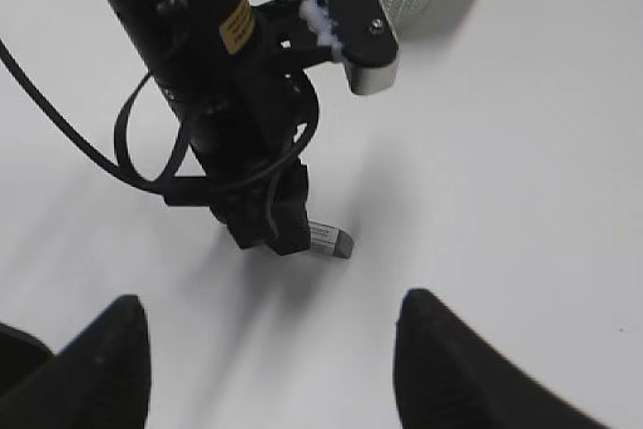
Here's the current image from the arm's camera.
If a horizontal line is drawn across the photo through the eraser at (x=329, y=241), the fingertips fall below it.
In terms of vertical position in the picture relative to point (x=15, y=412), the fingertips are further up.
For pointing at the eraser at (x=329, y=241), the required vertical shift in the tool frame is down.
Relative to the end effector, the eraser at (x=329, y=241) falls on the right.
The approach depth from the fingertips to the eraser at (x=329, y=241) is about 9 in.
